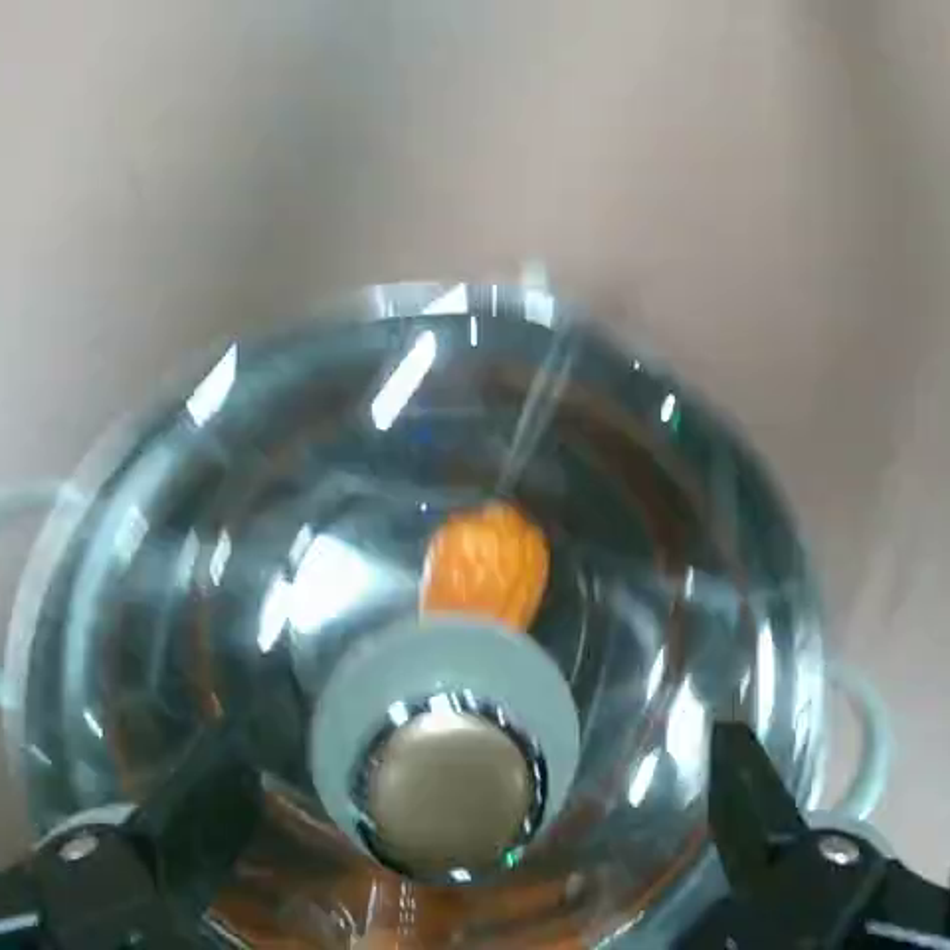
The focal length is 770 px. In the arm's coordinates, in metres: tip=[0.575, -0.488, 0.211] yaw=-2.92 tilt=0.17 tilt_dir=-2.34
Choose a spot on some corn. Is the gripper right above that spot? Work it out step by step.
Corn: pixel (479, 561)
Spot straight below the gripper: (483, 706)
Gap right in the picture ≈ 0.005 m
Gap up in the picture ≈ 0.019 m
Picture right, in the arm's axes = (cos(yaw), sin(yaw)) = (cos(-2.92), sin(-2.92)) = (-0.976, -0.220)
Picture up, in the arm's axes = (-sin(yaw), cos(yaw)) = (0.220, -0.976)
Move = gap right * picture right + gap up * picture up = 0.005 * (-0.976, -0.220) + 0.019 * (0.220, -0.976) = (-0.001, -0.020) m
Goal = tip + move = (0.575, -0.488) + (-0.001, -0.020) = (0.574, -0.508) m
Distance to move = sqrt((-0.001)^2 + (-0.020)^2) = 0.02002 m
Lined up (within 0.02 m)? 0.02002 >= 0.02, so no
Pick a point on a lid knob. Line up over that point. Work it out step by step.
Lid knob: pixel (446, 786)
Spot straight below the gripper: (483, 706)
Gap right in the picture ≈ -0.009 m
Gap up in the picture ≈ -0.016 m
Picture right, in the arm's axes = (cos(yaw), sin(yaw)) = (cos(-2.92), sin(-2.92)) = (-0.976, -0.220)
Picture up, in the arm's axes = (-sin(yaw), cos(yaw)) = (0.220, -0.976)
Move = gap right * picture right + gap up * picture up = -0.009 * (-0.976, -0.220) + (-0.016) * (0.220, -0.976) = (0.005, 0.018) m
Goal = tip + move = (0.575, -0.488) + (0.005, 0.018) = (0.580, -0.470) m
Distance to move = sqrt(0.005^2 + 0.018^2) = 0.019 m
Lined up before the move (within 0.02 m)? 0.019 < 0.02, so yes
